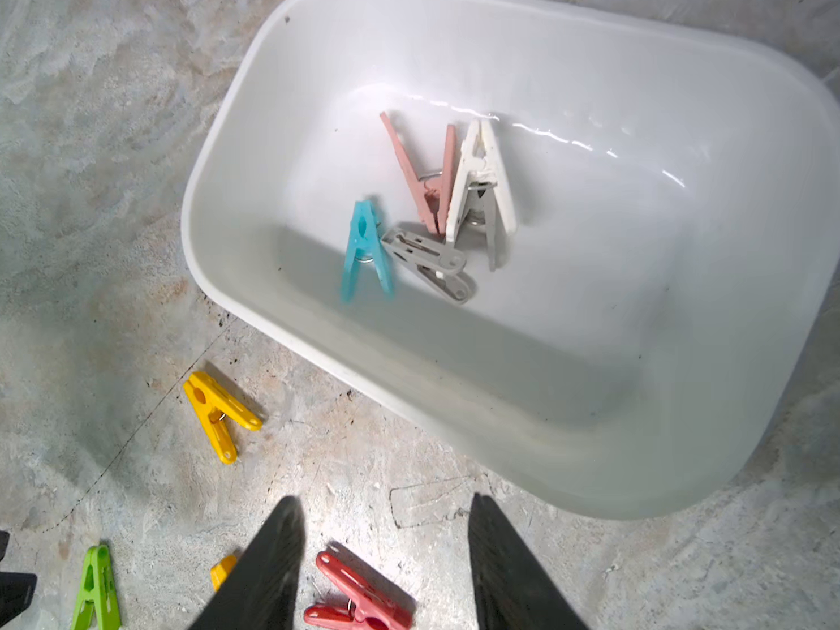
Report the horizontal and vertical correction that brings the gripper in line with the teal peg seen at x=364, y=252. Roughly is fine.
0.01 m left, 0.01 m up
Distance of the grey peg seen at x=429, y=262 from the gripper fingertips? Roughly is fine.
0.13 m
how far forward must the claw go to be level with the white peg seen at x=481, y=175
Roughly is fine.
0.15 m
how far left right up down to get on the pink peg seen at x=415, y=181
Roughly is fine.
0.02 m right, 0.05 m up
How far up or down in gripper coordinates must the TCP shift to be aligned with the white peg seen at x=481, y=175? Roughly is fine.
0.05 m up
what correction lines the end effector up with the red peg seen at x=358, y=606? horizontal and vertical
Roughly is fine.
0.01 m left, 0.13 m down
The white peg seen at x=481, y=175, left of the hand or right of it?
Right
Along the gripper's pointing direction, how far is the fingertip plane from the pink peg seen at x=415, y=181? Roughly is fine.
0.16 m
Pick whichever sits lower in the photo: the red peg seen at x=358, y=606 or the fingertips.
The red peg seen at x=358, y=606
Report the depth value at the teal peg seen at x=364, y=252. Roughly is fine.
0.22 m
